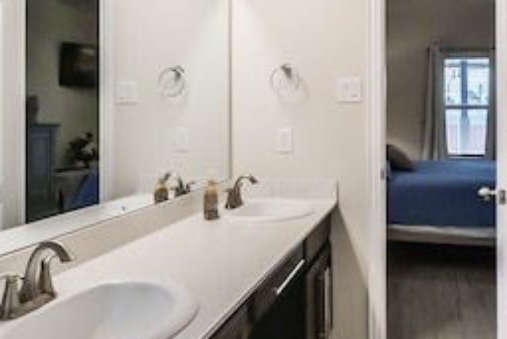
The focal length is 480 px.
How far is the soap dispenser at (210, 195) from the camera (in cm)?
205.5
